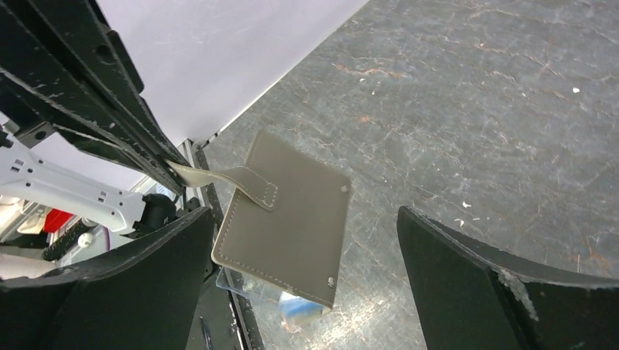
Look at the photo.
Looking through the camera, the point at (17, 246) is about 1185 millimetres away.
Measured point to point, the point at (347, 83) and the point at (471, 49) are 220 millimetres apart.
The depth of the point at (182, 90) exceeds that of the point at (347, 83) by 117 millimetres.
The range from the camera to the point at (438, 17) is 577 millimetres.
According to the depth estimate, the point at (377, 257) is 438 millimetres from the camera.
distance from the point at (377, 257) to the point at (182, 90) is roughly 587 millimetres
